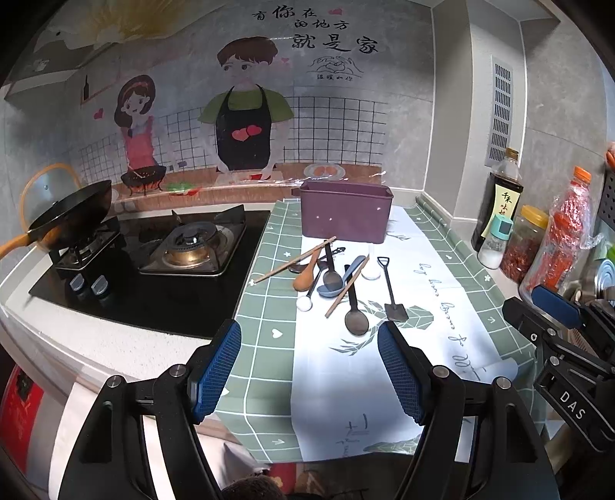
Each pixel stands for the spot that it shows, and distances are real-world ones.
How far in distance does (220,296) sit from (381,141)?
22.56 inches

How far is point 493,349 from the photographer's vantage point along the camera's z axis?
252mm

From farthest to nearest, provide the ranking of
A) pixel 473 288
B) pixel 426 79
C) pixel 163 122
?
pixel 163 122 → pixel 426 79 → pixel 473 288

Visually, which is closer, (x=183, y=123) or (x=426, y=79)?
(x=426, y=79)

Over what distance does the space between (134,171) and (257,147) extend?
18.33 inches

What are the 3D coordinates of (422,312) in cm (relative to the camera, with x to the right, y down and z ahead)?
(17.5, 8.1, 32.7)

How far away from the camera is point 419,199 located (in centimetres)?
64.4

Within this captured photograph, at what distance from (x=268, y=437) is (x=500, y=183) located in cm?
62.1

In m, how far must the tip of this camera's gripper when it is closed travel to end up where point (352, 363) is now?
0.169

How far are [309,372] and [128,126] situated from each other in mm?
880

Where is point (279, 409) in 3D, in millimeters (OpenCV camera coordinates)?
(-30, 154, 208)

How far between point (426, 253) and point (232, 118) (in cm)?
60.8

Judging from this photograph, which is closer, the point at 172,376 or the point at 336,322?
the point at 172,376

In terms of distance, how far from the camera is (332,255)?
0.456m

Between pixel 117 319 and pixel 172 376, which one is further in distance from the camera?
pixel 117 319

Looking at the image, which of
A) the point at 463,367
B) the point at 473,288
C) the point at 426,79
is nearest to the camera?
the point at 463,367

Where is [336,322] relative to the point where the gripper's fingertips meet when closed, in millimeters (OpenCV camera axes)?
(39, 52, 189)

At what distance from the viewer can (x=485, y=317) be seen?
304 mm

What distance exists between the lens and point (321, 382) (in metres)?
0.242

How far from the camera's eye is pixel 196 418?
0.059m

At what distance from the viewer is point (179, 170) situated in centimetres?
63.4

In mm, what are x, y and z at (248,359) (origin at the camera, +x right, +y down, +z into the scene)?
(-73, 121, 264)

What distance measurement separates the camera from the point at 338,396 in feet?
0.742

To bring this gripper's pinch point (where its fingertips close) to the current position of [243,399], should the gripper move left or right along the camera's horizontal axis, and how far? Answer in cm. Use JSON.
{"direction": "left", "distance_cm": 6.9}

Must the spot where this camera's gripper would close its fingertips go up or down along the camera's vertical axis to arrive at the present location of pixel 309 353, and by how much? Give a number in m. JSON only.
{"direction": "down", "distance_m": 0.081}

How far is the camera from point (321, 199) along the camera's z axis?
1.505 ft

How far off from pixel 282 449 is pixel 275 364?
5.01 inches
